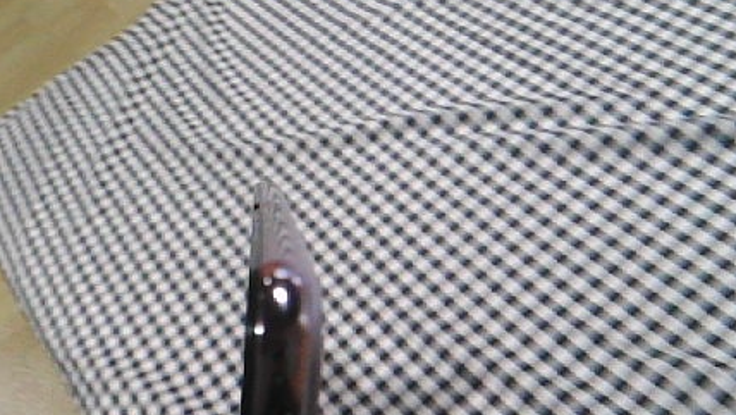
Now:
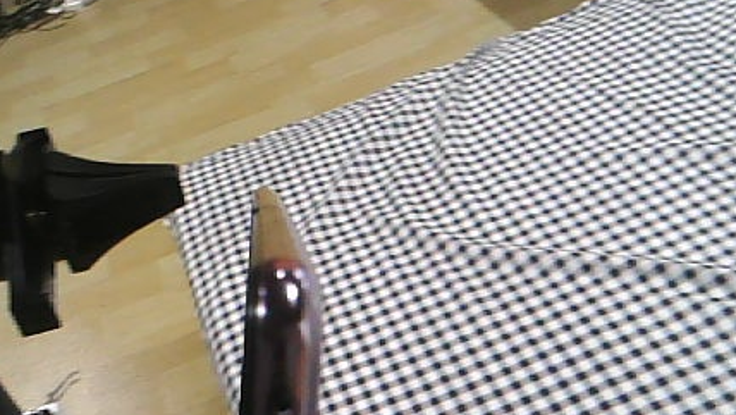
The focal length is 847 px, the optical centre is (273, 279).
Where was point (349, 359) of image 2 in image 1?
[151, 288]
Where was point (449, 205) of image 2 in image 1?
[221, 113]
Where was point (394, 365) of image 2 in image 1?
[192, 283]
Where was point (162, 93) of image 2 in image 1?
out of view
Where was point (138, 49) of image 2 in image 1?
out of view
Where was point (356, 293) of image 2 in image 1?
[150, 224]
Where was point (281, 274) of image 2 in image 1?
moved
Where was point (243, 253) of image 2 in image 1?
[36, 215]
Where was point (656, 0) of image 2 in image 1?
out of view
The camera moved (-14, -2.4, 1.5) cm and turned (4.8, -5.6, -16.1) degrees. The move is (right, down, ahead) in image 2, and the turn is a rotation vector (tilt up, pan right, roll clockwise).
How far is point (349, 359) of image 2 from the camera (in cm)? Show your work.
Match in image 1: (151, 288)
Lens distortion: small
Without the rotation = (151, 288) rotated by (-4.8, 5.6, 16.1) degrees = (226, 335)
Parallax in x = 226 − 349 = -123 px
Pixels from centre = 226 − 273 = -47 px
Depth = (focal length × move right − pixels from centre × move ahead) ÷ parallax = (847 × (-14) − (-47) × 1.5) ÷ (-123) = (-11858 − (-70.5)) ÷ (-123) = -11787.5 ÷ (-123) = 95.8 cm
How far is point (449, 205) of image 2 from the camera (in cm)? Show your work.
Match in image 1: (221, 113)
Lens distortion: small
Without the rotation = (221, 113) rotated by (-4.8, 5.6, 16.1) degrees = (341, 188)
Parallax in x = 341 − 449 = -108 px
Pixels from centre = 341 − 273 = 68 px
Depth = (focal length × move right − pixels from centre × move ahead) ÷ parallax = (847 × (-14) − 68 × 1.5) ÷ (-108) = (-11858 − 102) ÷ (-108) = -11960 ÷ (-108) = 110.7 cm
